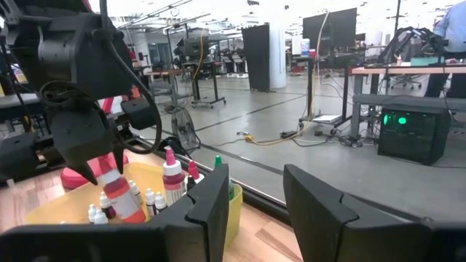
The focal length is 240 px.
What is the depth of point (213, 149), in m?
2.898
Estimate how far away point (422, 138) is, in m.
2.151
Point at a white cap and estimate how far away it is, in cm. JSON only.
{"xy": [161, 203], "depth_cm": 38.2}
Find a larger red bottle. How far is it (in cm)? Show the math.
Position in the image: (117, 189)
Edges: (107, 196), (129, 185)
Size in pixels = sqrt((129 - 107)^2 + (196 - 185)^2) = 25 px
Actual size ≈ 3.5 cm
Distance = focal length * actual size / size in pixels = 240 * 3.5 / 25 = 33.6 cm
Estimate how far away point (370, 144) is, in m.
2.673
